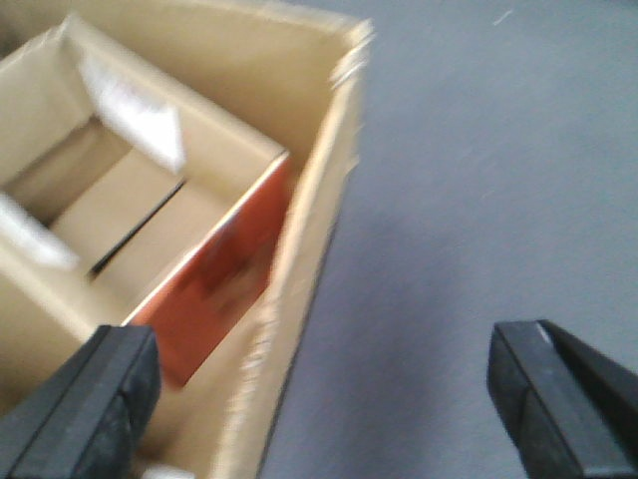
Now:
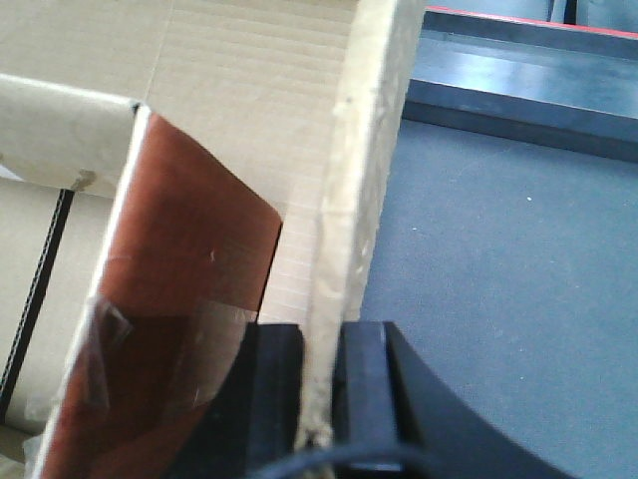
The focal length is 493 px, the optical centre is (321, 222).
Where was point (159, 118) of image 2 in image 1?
moved
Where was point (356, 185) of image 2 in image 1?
moved
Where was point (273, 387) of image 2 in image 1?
on the gripper
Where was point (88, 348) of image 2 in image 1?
moved
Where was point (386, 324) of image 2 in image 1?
on the gripper
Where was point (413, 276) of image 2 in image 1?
[382, 100]
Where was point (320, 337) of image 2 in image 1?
moved
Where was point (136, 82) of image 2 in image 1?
out of view
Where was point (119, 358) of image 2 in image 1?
on the gripper
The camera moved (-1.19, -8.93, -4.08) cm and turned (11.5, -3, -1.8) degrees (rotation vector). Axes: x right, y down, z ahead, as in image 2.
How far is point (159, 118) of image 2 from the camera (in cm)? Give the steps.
Match in image 1: it moved, so can't triangulate
Estimated depth ≈ 12.4 cm
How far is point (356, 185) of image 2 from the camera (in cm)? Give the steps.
Match in image 1: it moved, so can't triangulate
Estimated depth ≈ 9.5 cm
